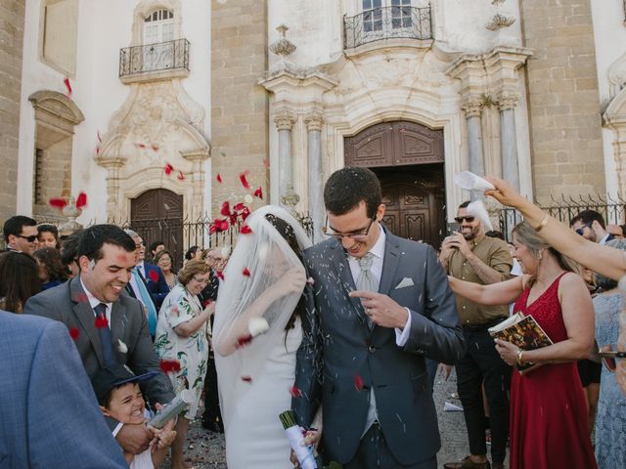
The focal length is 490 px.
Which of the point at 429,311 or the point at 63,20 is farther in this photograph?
the point at 63,20

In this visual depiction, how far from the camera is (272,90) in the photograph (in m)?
12.8

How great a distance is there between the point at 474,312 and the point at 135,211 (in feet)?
39.8

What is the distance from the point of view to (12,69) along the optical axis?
12312mm

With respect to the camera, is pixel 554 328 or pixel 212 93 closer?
pixel 554 328

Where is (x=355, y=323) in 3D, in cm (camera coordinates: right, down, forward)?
(21, 43, 235)

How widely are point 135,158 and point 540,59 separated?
1119 centimetres

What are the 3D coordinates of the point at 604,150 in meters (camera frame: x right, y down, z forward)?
(6.89, -1.97, 11.47)

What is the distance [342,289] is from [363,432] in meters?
0.68

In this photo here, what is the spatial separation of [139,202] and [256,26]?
6.11 m

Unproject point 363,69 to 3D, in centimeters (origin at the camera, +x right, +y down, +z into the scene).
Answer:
(133, -435, 1281)

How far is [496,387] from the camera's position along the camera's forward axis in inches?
172

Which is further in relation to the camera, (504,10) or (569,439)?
(504,10)

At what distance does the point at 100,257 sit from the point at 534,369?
280 cm

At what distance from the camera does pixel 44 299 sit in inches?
106

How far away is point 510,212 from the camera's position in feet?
36.5

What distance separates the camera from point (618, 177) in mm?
11297

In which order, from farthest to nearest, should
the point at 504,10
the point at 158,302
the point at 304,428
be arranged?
the point at 504,10 → the point at 158,302 → the point at 304,428

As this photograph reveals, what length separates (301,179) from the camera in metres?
12.8

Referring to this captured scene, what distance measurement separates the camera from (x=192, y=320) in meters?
4.55

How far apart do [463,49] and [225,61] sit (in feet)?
20.7

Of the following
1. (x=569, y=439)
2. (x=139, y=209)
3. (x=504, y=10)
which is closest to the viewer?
(x=569, y=439)

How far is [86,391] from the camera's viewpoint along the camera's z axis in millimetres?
1177
